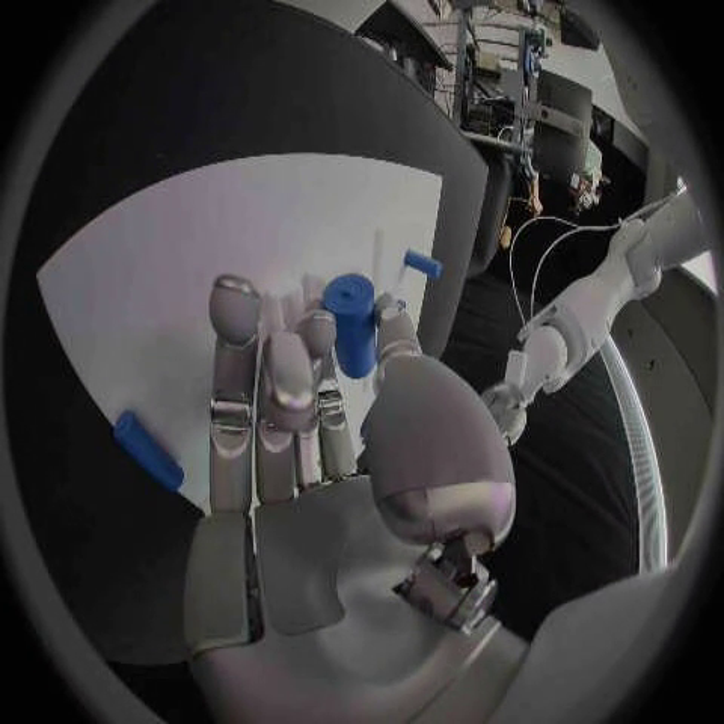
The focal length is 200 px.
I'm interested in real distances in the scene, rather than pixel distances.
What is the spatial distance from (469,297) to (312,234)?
2234 millimetres

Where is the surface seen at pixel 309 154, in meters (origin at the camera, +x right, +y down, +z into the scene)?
(-0.027, -0.097, 0.093)

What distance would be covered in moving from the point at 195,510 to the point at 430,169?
0.375 m

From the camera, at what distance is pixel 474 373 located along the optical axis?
120.4 centimetres

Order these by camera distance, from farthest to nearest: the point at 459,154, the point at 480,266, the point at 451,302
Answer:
the point at 480,266 → the point at 451,302 → the point at 459,154

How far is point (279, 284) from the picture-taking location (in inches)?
4.64

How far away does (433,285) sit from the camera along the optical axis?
0.367 m

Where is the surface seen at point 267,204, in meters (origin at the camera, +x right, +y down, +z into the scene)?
(-0.048, -0.068, 0.090)

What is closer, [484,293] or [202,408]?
[202,408]

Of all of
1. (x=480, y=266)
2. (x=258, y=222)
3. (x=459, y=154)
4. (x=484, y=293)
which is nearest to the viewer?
(x=258, y=222)

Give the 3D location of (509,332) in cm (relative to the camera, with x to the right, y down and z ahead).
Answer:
(140.1, -21.5, 154.6)

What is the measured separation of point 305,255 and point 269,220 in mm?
32

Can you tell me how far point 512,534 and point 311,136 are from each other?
3.541ft

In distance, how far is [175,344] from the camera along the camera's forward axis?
0.263 ft

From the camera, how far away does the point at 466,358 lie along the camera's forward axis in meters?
1.297

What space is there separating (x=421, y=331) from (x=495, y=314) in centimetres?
186.0

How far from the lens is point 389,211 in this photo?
16.7 centimetres

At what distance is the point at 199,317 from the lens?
0.087 meters

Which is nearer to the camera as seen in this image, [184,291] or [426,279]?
[184,291]

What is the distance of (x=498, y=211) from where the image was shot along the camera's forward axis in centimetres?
101.1

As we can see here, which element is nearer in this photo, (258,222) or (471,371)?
(258,222)

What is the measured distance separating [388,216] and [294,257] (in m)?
0.101

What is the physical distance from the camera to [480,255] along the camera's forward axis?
1181 mm
